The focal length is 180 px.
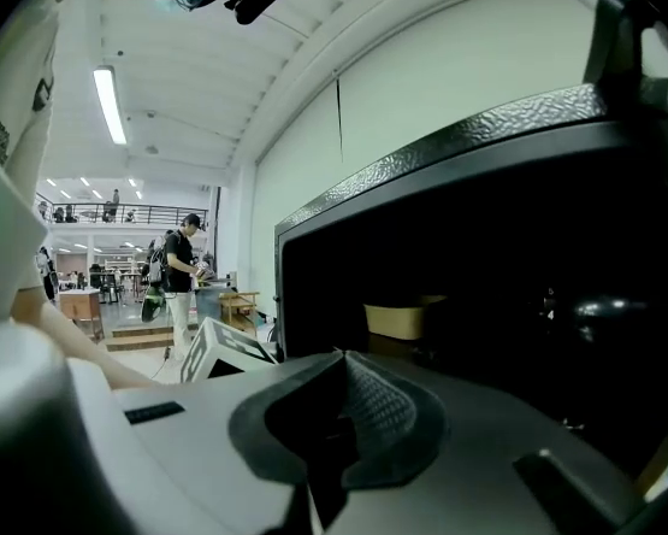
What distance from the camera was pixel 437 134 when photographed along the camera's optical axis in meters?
0.083

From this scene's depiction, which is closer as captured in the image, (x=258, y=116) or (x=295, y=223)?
(x=295, y=223)

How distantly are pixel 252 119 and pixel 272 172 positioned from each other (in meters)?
0.855

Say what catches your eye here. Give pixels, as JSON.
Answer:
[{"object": "person", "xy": [181, 274]}]

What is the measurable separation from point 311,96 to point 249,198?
155.7 centimetres

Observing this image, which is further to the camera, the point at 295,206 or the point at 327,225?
the point at 295,206

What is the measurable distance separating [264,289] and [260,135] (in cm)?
188.1

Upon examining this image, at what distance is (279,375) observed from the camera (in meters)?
0.074

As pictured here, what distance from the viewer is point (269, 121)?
1640 millimetres

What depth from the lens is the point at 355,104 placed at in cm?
96.3

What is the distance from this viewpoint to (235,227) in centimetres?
243.7

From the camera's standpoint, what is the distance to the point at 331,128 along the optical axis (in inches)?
45.20

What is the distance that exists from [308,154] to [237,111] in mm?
1436

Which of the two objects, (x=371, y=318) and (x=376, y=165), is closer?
(x=376, y=165)

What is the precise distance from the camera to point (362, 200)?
0.134m

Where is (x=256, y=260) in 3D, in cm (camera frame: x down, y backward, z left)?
(-8.2, -223.7, 98.4)

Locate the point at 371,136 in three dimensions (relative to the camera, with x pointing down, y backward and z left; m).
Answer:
(-0.750, -0.891, -0.205)

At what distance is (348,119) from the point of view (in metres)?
1.020
